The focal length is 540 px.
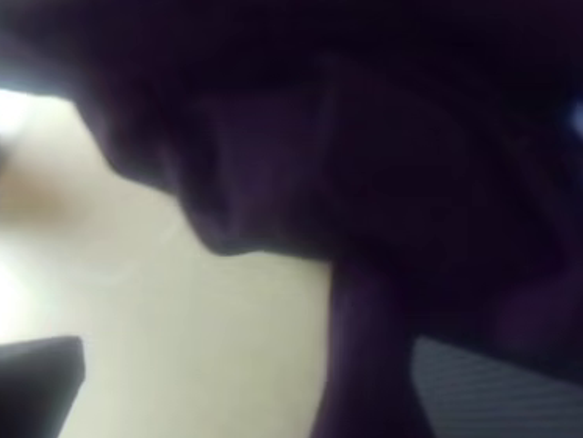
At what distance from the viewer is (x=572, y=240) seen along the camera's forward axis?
15.2cm

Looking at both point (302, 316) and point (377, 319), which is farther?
point (302, 316)

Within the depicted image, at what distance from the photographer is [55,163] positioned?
0.316m

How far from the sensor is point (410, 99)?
0.161 m

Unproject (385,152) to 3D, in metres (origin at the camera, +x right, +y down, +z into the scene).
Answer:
(0.029, -0.020, 0.161)

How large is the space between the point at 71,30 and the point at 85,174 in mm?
128

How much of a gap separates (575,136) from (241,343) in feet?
0.501

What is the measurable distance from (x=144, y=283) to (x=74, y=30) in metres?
0.127

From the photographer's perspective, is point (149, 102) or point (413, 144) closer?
point (413, 144)

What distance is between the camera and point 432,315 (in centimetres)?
17.0

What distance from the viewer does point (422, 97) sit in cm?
16.2

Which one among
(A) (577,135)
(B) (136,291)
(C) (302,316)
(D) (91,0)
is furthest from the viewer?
(B) (136,291)

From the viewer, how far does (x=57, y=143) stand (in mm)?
320

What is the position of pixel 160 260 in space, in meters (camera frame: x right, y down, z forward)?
(-0.063, 0.020, 0.253)

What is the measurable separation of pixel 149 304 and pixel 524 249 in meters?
0.172

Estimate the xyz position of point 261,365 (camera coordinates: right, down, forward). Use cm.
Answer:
(-1.2, 6.0, 21.4)

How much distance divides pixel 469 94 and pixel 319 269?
0.089 m

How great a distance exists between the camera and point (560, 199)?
0.514ft

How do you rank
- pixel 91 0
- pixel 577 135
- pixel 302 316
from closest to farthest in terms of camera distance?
pixel 577 135 → pixel 91 0 → pixel 302 316

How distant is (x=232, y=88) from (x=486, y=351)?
0.440 feet

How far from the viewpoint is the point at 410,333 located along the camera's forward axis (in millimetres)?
170

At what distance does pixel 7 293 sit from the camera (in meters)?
0.316
